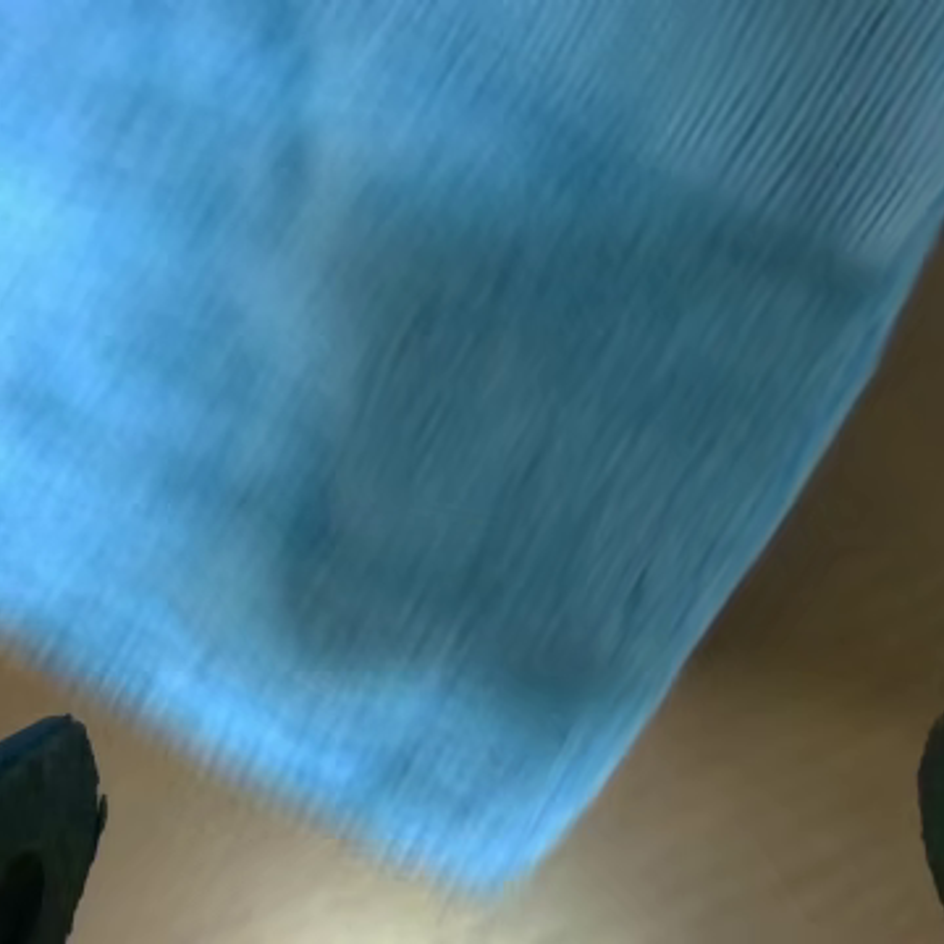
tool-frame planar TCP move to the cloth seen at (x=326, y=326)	1.1 in to the left, 1.4 in up.
